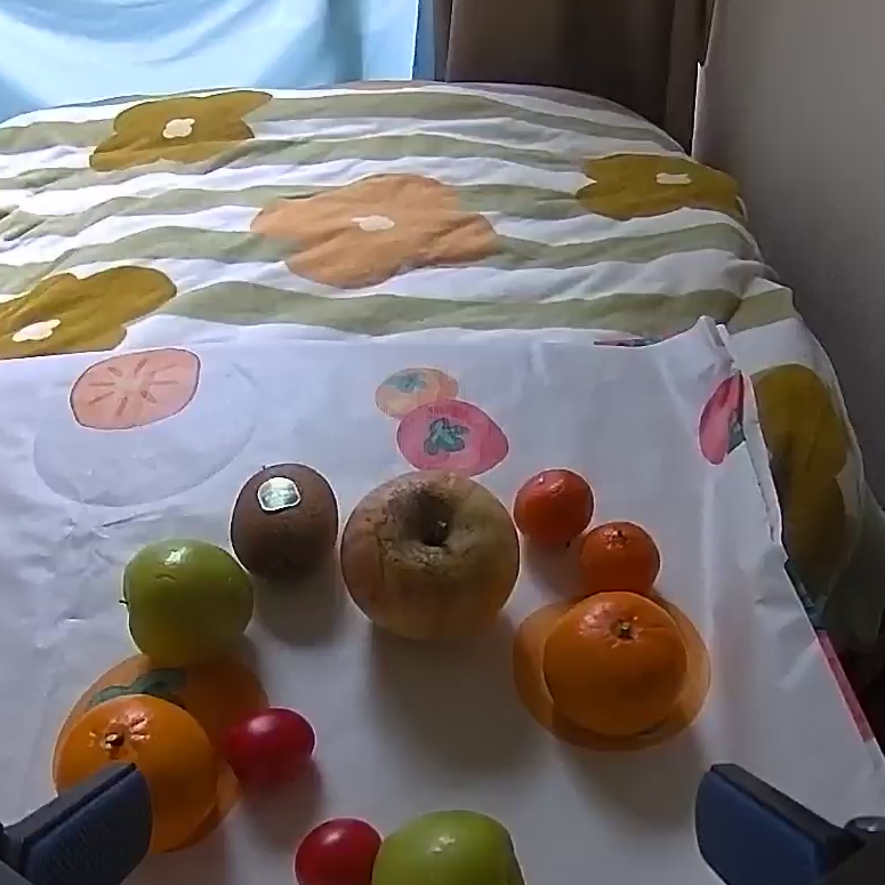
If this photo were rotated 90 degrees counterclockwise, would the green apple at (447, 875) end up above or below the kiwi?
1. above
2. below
1. above
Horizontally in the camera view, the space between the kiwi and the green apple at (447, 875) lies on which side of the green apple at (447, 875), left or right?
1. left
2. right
1. left
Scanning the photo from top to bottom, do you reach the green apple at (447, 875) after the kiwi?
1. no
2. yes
2. yes
